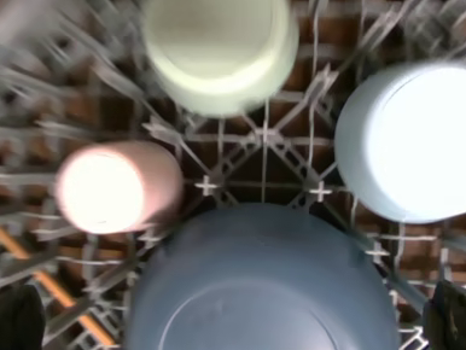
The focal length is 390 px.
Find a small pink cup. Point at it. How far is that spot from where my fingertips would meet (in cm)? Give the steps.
Where the fingertips would meet: pixel (227, 318), depth ≈ 9.5 cm
Small pink cup: pixel (120, 178), depth ≈ 24.8 cm
Forward = object depth - fingertip depth = 24.8 - 9.5 = 15.3 cm
Right of the fingertips ≈ -6.8 cm
Down from the fingertips ≈ -3.3 cm
Total distance = √(forward² + right² + down²) = √(15.3² + (-6.8)² + (-3.3)²) = 17.1 cm
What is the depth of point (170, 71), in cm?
26.3
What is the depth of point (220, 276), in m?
0.245
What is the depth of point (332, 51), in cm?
32.6
